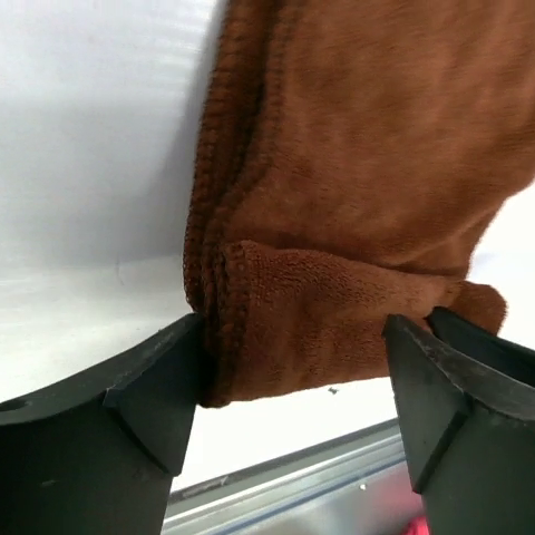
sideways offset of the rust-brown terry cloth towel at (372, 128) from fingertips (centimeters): right 3
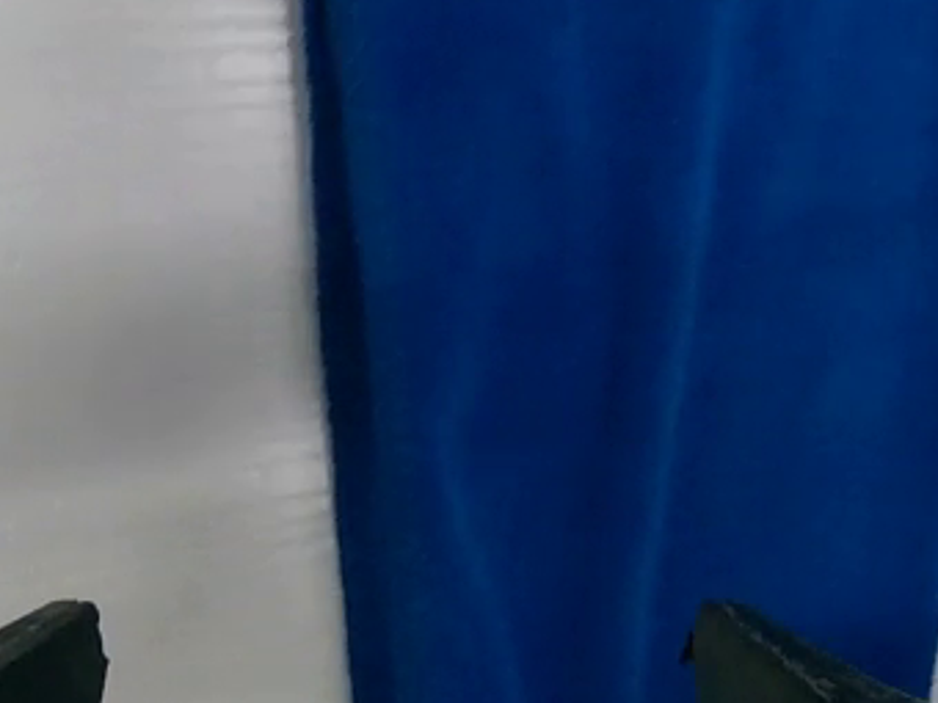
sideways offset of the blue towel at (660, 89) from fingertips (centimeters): right 5
